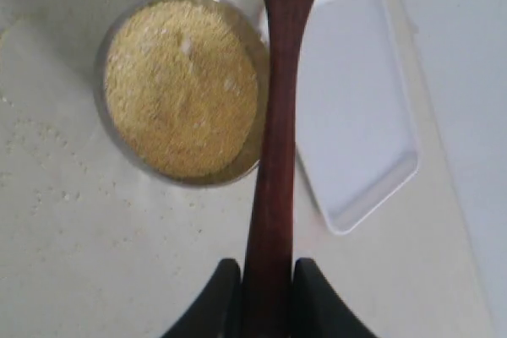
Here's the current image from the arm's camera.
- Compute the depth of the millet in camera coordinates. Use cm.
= 30.4
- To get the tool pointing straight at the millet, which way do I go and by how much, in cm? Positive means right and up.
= -6.1, 2.9
